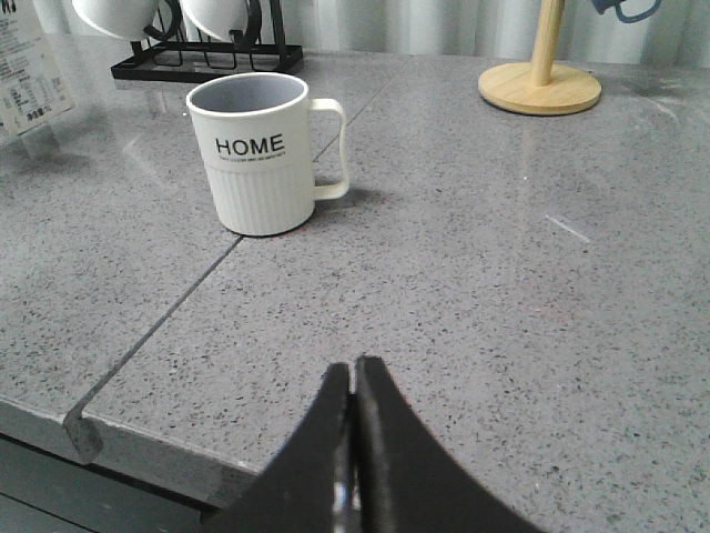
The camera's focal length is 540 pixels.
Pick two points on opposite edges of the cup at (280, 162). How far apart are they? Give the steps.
Actual size: about 11.6 cm
Opposite edges: (255, 72), (298, 224)
Apparent size = sqrt((298 - 255)^2 + (224 - 72)^2) = 158 px
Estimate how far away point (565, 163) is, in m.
0.471
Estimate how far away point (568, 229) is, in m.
0.392
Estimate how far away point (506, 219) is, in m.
0.407
